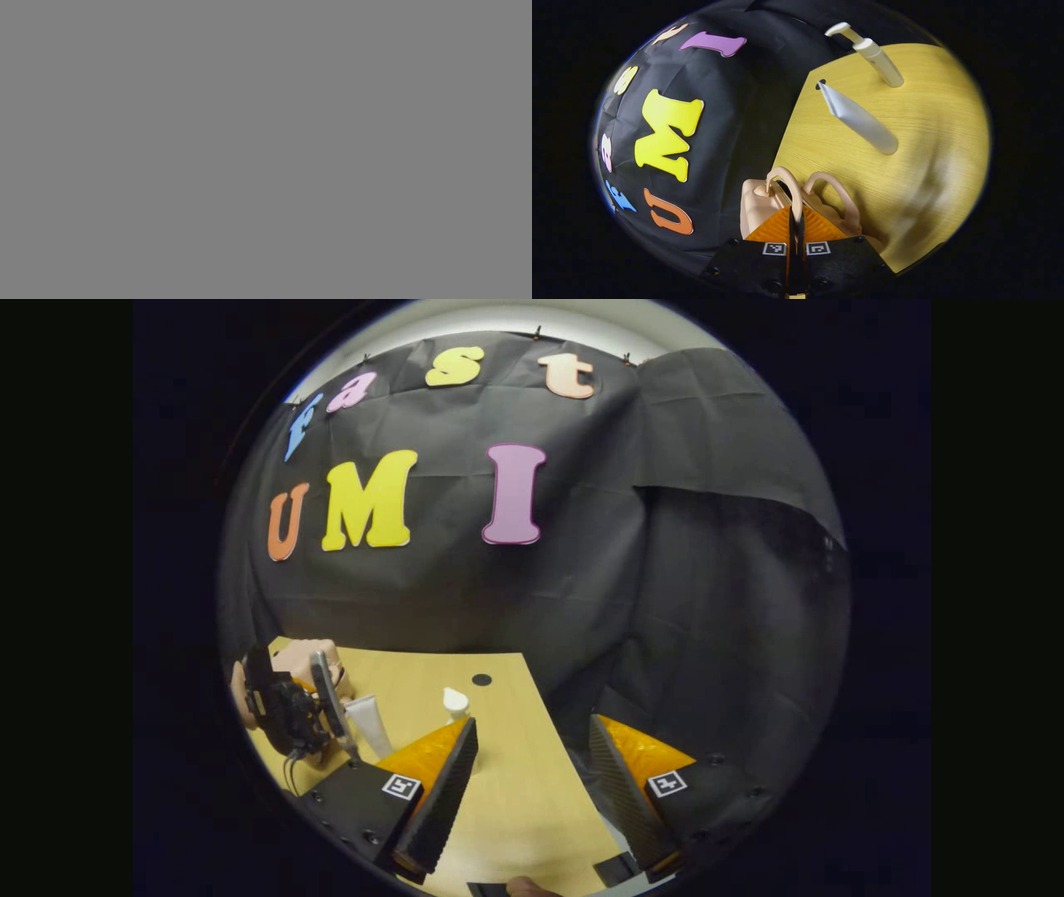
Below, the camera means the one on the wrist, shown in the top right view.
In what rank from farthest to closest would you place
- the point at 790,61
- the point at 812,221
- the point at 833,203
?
the point at 790,61
the point at 833,203
the point at 812,221

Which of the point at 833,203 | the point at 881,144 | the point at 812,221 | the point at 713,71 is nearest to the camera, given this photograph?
the point at 812,221

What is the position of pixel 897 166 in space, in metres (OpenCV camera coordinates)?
(0.172, 0.028, 0.181)

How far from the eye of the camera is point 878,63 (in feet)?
0.508

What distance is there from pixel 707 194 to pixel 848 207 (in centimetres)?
55.8

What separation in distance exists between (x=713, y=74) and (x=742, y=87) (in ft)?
0.486

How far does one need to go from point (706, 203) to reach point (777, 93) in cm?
63.2

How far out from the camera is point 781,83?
494 mm

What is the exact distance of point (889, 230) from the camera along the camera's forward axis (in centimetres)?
14.4

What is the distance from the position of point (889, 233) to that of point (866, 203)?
0.279 ft

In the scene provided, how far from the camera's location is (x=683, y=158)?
0.378 m

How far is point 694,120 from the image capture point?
369 millimetres

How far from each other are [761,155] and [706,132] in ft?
0.808

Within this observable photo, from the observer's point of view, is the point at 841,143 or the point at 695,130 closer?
the point at 841,143

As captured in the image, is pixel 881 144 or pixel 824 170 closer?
pixel 881 144

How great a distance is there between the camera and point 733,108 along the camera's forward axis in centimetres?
42.9

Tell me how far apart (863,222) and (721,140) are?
0.513 m

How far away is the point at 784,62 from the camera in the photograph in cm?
45.7

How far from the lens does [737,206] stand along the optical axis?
0.527 m

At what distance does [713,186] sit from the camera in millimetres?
465

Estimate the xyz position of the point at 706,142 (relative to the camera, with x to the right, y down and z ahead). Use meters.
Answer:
(-0.337, -0.041, 0.416)

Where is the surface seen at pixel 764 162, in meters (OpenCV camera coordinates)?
(-0.136, 0.047, 0.541)

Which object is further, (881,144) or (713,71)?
(713,71)
